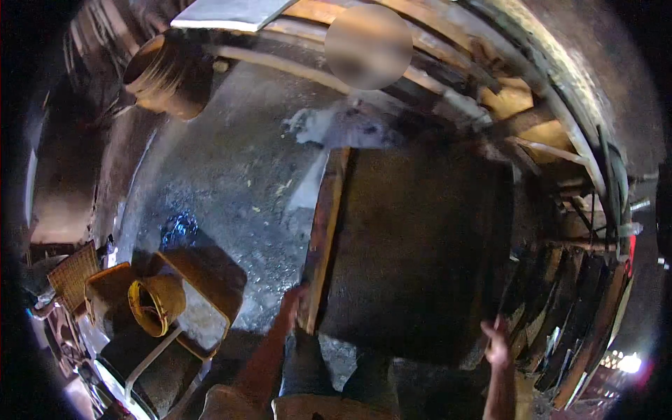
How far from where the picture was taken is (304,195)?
108.6cm

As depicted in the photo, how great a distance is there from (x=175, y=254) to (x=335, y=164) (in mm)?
1156

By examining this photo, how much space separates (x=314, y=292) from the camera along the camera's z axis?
1.684 ft

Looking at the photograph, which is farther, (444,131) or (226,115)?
(226,115)

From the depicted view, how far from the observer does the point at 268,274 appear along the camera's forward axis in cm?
106.7

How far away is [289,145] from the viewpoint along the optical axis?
108.3 centimetres

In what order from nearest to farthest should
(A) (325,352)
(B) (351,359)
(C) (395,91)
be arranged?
(C) (395,91) → (A) (325,352) → (B) (351,359)

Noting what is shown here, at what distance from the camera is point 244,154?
106.3 cm

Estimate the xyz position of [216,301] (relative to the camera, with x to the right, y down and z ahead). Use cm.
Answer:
(-71.4, 50.3, 98.8)

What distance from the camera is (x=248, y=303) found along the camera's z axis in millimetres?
1029

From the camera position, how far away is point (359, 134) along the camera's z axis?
1.079 m

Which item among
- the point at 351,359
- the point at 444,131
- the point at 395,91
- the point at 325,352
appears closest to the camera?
the point at 444,131

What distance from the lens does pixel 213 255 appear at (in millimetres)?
1027

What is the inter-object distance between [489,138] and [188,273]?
1656 millimetres

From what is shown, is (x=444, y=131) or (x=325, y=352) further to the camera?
(x=325, y=352)

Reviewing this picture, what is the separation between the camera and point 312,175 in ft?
3.550

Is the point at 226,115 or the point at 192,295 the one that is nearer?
the point at 192,295

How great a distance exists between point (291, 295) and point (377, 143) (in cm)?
85.7

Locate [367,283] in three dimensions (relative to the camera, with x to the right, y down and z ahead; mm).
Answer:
(64, 190, 553)

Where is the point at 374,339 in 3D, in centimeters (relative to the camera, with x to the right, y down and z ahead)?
(9.0, 37.4, 55.0)

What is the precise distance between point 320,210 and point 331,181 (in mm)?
83

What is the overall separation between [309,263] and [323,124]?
80.7cm

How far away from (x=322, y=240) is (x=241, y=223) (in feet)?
2.344
